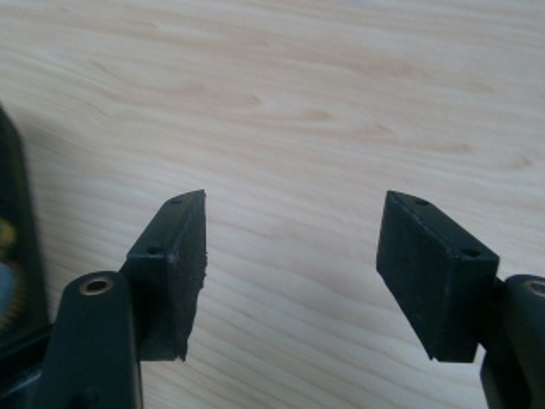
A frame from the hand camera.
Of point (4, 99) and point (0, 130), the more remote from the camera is point (4, 99).
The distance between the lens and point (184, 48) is 28.7 cm.
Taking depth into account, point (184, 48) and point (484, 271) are 27.6 cm apart.
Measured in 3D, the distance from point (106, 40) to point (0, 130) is 13.8 cm.
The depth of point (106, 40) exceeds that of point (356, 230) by 10.1 cm.
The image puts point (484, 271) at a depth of 7.4 cm.
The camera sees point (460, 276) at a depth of 7.4 cm.
